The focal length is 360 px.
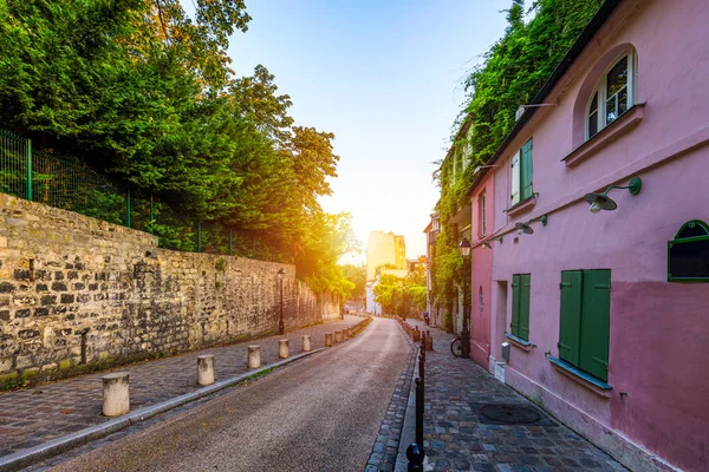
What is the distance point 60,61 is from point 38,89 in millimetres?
778

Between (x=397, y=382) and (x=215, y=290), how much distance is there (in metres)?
8.60

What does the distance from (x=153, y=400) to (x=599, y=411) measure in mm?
7436

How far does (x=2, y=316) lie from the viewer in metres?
6.77

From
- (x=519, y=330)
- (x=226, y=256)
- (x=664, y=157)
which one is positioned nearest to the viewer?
(x=664, y=157)

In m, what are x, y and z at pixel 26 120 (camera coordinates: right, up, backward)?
(-7.26, 2.55, -7.96)

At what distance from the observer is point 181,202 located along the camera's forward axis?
13.3m

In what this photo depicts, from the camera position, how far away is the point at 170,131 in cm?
1055

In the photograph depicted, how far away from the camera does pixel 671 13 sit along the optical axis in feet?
13.5

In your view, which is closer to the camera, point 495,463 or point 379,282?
point 495,463

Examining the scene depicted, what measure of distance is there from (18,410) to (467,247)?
1243cm

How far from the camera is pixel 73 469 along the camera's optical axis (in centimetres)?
430

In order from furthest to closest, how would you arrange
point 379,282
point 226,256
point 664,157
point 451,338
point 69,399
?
point 379,282
point 451,338
point 226,256
point 69,399
point 664,157

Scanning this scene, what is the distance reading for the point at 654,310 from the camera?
410cm

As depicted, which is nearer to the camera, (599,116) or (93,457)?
(93,457)

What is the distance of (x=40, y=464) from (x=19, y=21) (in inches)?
342

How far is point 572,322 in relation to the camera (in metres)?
5.87

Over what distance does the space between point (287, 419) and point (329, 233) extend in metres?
22.6

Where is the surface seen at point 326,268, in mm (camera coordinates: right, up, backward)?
(-2365, -2768, -30625)

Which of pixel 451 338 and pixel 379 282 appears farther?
pixel 379 282

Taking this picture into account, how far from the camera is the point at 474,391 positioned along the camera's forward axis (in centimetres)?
828

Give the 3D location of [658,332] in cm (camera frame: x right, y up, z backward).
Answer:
(340, -108, -402)

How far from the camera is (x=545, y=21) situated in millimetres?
11109
